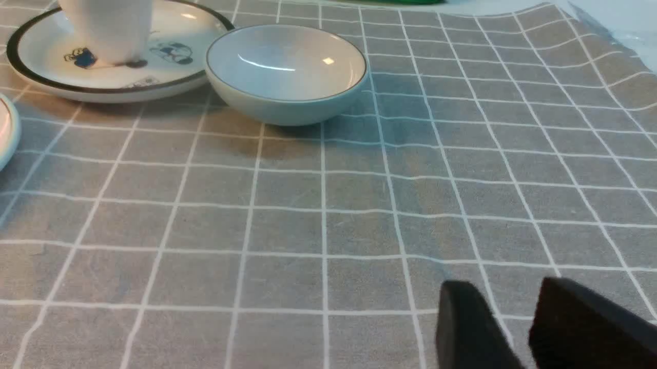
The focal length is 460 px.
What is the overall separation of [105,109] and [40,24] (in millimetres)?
129

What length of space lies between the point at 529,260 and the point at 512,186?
0.219 feet

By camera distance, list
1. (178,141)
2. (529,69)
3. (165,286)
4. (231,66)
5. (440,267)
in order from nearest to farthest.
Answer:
(165,286), (440,267), (178,141), (231,66), (529,69)

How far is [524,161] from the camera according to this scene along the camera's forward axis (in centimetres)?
35.5

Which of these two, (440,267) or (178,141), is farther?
(178,141)

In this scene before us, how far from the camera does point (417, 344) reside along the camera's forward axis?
23.9 centimetres

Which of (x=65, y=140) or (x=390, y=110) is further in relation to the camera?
(x=390, y=110)

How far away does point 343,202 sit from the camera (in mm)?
307

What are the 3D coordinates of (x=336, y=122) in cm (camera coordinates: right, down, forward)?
(-0.1, -5.7, 37.0)

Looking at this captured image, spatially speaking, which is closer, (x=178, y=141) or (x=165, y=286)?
(x=165, y=286)

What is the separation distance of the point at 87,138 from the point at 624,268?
14.36 inches

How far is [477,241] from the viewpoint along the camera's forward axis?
0.293 metres

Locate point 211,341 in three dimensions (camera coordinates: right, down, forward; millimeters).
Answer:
(-62, 73, 230)

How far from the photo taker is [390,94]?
1.332ft

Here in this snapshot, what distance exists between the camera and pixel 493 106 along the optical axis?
0.407 meters

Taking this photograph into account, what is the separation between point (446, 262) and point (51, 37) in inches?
14.97

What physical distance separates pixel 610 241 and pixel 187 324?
263 mm

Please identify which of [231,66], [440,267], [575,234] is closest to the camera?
[440,267]

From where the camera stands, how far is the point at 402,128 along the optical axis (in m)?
0.371

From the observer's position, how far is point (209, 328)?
0.235 meters

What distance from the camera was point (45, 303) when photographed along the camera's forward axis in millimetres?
237

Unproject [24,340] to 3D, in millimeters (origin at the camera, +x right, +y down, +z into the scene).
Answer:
(-149, 70, 222)

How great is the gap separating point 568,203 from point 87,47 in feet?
1.342
